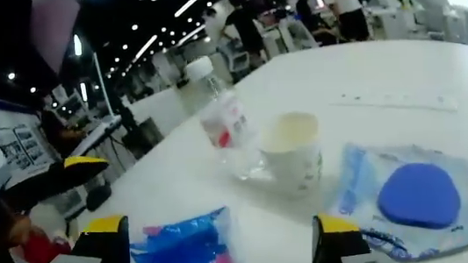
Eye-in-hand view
Is the bottle too broad to fit between fingers with a 3 centimetres opening? (yes/no) -> yes
When the paper cup is moved to the blue plastic bag at (184, 259), does it go right or left in the photo? -> left
Judging by the image, which way, down or up, should the blue plastic bag at (184, 259) go to reach the bottle? -> up
To be placed on the paper cup, does the blue plastic bag at (184, 259) have to go down or up in the frame? -> up
